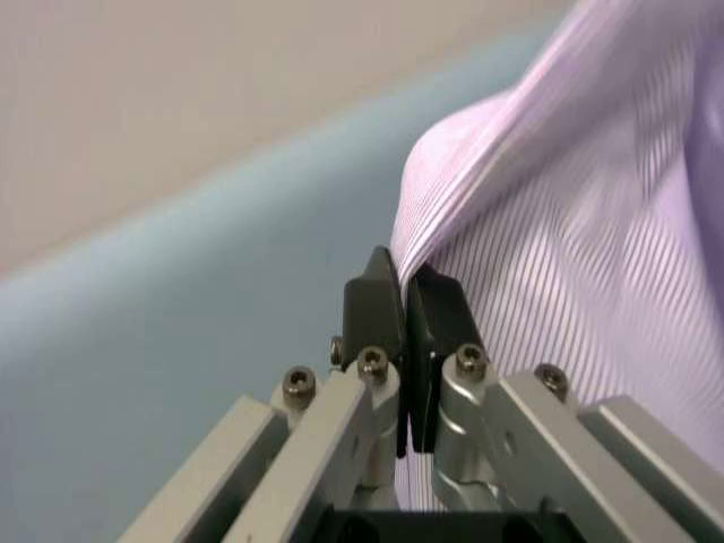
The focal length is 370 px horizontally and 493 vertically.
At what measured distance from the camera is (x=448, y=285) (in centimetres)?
12.1

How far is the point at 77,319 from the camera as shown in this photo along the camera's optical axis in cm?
31.9

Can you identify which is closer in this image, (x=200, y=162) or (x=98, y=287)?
(x=98, y=287)

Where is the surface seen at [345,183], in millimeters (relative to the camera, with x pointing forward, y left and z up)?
(377, 12, 69)

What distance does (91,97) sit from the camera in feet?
1.238

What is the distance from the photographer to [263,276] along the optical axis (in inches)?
14.22

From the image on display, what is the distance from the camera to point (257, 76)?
1.423 ft

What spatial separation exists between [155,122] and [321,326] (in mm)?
249

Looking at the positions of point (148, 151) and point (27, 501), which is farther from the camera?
point (148, 151)

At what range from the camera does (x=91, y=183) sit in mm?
396

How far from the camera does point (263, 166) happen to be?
385mm

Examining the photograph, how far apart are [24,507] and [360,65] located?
19.12 inches

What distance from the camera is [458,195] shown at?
130 mm

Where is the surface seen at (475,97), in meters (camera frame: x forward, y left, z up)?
(0.427, -0.137, 0.153)

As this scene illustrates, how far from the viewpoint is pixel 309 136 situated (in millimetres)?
409

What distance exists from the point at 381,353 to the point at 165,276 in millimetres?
300

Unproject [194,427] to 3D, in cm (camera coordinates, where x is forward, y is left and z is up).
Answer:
(36.0, 16.0, -11.2)

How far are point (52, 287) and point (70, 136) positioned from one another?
12.7 centimetres

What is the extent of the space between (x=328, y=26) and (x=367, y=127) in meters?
0.128

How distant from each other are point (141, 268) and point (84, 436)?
12.2 centimetres
